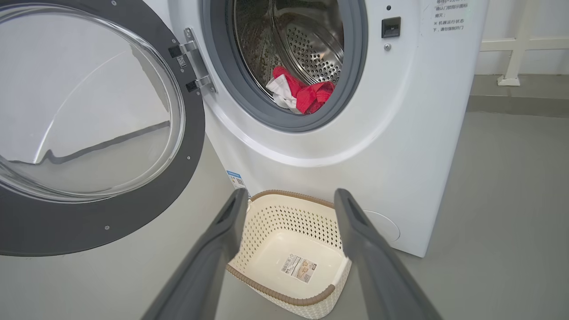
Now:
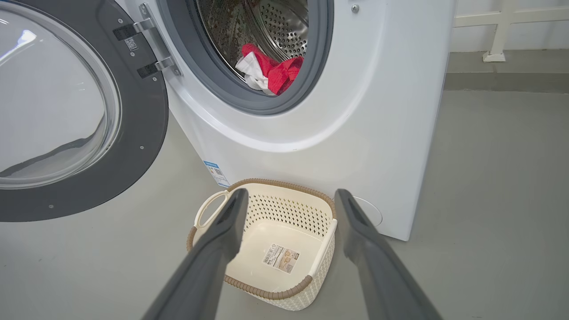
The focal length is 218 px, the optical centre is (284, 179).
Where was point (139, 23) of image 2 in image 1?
[184, 45]
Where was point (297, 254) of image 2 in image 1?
[314, 265]
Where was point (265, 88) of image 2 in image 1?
[292, 107]
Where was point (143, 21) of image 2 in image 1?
[187, 43]
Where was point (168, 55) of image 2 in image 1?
[206, 74]
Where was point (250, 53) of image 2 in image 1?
[281, 75]
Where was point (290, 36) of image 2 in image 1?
[313, 57]
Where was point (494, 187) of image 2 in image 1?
[509, 208]
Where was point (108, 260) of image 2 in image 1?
[129, 260]
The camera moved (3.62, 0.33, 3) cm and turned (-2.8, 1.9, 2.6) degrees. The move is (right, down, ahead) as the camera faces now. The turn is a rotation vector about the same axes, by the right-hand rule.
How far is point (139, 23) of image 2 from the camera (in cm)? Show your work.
In image 1: (184, 45)
Lens distortion: too large to triangulate
Estimated depth ≈ 39.6 cm
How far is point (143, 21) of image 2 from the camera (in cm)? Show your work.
In image 1: (187, 43)
Lens distortion: too large to triangulate
Estimated depth ≈ 39.8 cm
